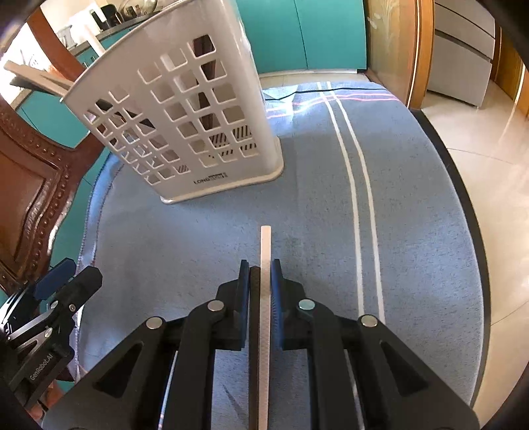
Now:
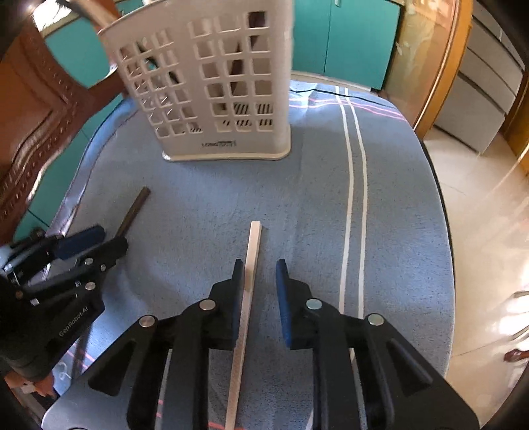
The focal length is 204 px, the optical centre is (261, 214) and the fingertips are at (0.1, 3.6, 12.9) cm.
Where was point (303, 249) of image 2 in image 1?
[314, 272]
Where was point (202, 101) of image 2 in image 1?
[178, 142]
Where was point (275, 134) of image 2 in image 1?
[263, 156]
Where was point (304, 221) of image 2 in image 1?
[311, 242]
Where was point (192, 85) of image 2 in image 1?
[163, 130]
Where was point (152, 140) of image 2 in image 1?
[147, 187]
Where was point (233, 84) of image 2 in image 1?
[203, 119]
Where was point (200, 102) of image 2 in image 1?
[177, 143]
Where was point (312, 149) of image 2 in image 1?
[306, 159]
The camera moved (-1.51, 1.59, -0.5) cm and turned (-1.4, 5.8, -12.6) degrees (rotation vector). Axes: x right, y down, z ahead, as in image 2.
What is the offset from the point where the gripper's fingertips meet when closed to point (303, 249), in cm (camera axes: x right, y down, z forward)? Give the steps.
Match in image 1: (314, 272)
Lens distortion: small
Corrected for the turn = (314, 272) rotated by (1.4, -5.8, 12.6) degrees = (279, 273)
Parallax in x = 279 - 303 = -24 px
Pixels from centre = 279 - 261 = 18 px
Depth = (focal length * move right - pixels from centre * move ahead) / parallax = (204 * (-1.51) - 18 * (-0.5)) / (-24) = (-308.04 - (-9)) / (-24) = -299.04 / (-24) = 12.5 cm
Right of the camera = (x - centre x) * depth / focal length = (303 - 261) * 12.5 / 204 = 2.6 cm
Down from the camera = (y - centre y) * depth / focal length = (249 - 214) * 12.5 / 204 = 2.1 cm
From the fingertips = (right, down, depth) - fingertips = (2.6, 2.1, 12.5) - (0.1, 3.6, 12.9) = (2.5, -1.5, -0.4) cm
Would the fingertips close on that exact spot? maybe
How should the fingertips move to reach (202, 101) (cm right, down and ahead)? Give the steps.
Match in image 1: (178, 142)
Lens distortion: too large to triangulate
Depth ~ 13.2 cm
Right of the camera ~ -4.5 cm
Down from the camera ~ -8.6 cm
From the fingertips = (right, down, depth) - fingertips = (-4.5, -8.6, 13.2) - (0.1, 3.6, 12.9) = (-4.6, -12.2, 0.3) cm
Would the fingertips close on that exact spot? no
